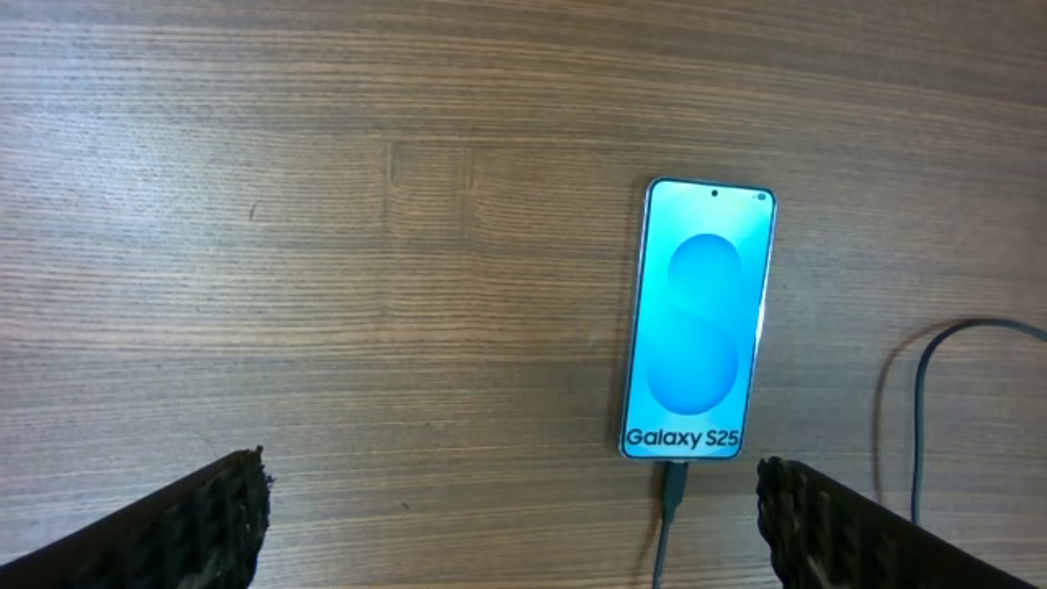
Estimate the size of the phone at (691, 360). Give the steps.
True size: about 14.3 cm
Endpoints: (680, 459), (713, 184)
Size in the image = sqrt((713 - 680)^2 + (459 - 184)^2) = 277 px
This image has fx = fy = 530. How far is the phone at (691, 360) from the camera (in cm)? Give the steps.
Distance from the camera = focal length * true size / size in the image = 530 * 14.3 / 277 = 27.4 cm
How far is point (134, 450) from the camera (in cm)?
24.0
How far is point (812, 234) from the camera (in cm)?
28.7
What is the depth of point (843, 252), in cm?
29.2
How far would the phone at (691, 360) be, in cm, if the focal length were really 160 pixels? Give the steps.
Distance from the camera = focal length * true size / size in the image = 160 * 14.3 / 277 = 8.3 cm
